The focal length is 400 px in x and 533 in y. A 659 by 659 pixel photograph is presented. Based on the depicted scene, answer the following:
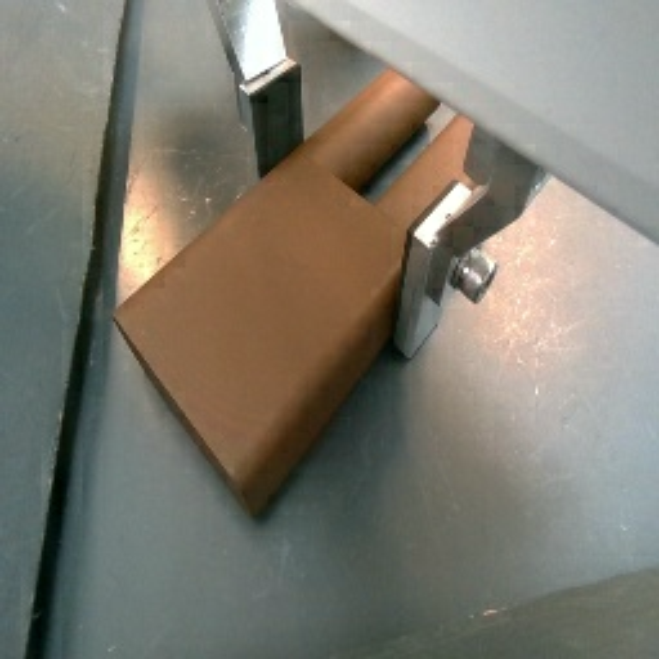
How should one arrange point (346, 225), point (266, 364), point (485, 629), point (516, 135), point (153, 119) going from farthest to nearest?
point (153, 119) > point (346, 225) > point (266, 364) > point (485, 629) > point (516, 135)

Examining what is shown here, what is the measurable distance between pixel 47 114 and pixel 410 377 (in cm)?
15.6

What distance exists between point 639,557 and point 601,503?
0.01 metres

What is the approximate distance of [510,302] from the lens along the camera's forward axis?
0.467ft

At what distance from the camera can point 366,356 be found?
127 millimetres

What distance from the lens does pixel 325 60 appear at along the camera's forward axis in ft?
0.70

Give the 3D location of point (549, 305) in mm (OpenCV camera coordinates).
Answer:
(81, -7, 142)

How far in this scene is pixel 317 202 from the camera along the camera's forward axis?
14.1 cm

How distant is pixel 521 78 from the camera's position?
0.06 metres

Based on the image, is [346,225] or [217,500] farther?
[346,225]

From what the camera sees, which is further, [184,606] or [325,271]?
[325,271]

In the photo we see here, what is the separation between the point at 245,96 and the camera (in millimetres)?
141

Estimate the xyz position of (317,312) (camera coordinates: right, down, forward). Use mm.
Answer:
(-1, -4, 121)

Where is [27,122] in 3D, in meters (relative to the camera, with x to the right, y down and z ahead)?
(-0.108, -0.057, 0.146)

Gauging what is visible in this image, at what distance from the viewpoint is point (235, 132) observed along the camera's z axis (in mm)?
187

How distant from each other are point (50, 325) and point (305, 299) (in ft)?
0.26

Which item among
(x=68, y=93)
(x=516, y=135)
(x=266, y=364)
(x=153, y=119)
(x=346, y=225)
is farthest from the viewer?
(x=153, y=119)

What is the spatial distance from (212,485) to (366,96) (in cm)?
13.2

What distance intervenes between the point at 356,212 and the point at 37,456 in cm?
11.0

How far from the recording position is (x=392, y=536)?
0.11 metres

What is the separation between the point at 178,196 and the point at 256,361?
8.5 cm

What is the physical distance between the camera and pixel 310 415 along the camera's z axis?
0.11 m
